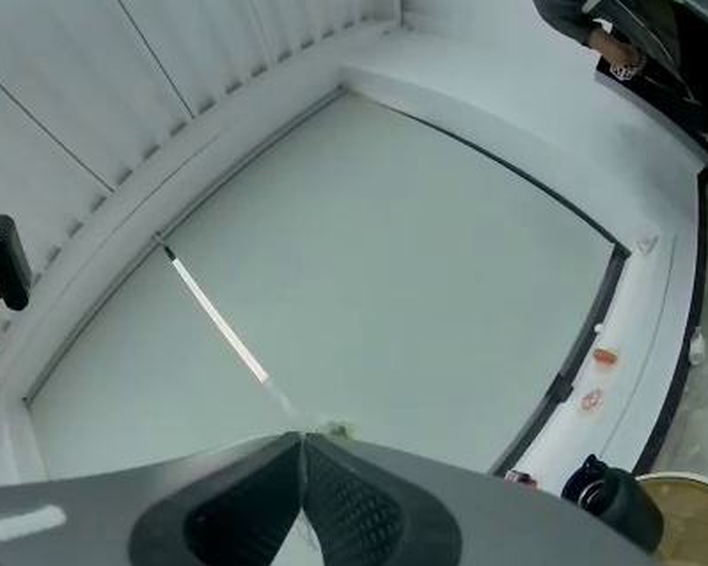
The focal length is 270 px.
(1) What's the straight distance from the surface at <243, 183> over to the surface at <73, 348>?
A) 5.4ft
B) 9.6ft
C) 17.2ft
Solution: A
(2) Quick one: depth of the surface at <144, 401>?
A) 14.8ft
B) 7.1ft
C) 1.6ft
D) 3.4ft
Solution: D
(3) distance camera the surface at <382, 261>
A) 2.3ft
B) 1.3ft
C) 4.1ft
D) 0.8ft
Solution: C
